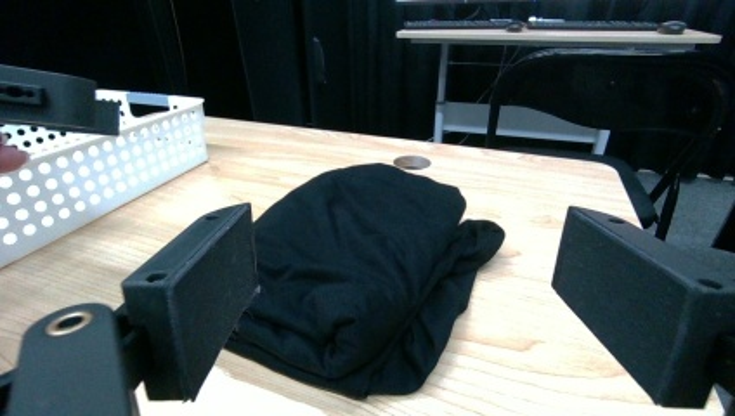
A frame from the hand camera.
What's the range from the camera to point (654, 250)? (Unit: mm)
approximately 68 millimetres
How far is point (588, 170) from me, looking through this camera? (Unit: mm)
approximately 473 millimetres
Give me the range from the camera to point (553, 32). (Unit: mm)
approximately 1387 millimetres
What distance separates point (399, 97) from the camera? (Unit: mm)
approximately 2177 millimetres
